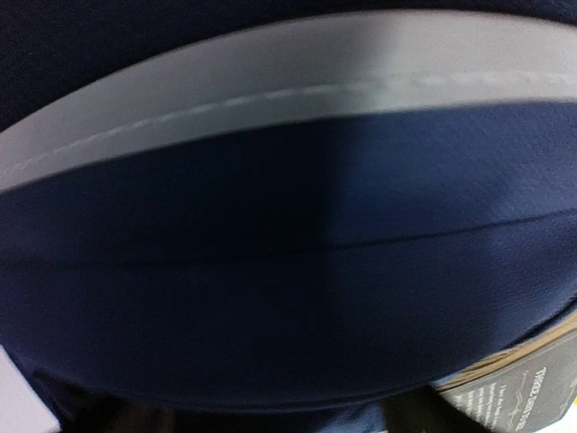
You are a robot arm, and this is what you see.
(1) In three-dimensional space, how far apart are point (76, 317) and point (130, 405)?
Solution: 2.8 centimetres
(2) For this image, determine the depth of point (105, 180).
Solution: 6.1 centimetres
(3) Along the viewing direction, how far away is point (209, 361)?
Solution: 6.5 centimetres
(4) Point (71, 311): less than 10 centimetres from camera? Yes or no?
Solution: yes
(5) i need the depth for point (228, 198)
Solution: 6.1 centimetres
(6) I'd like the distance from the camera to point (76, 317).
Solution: 6.8 centimetres
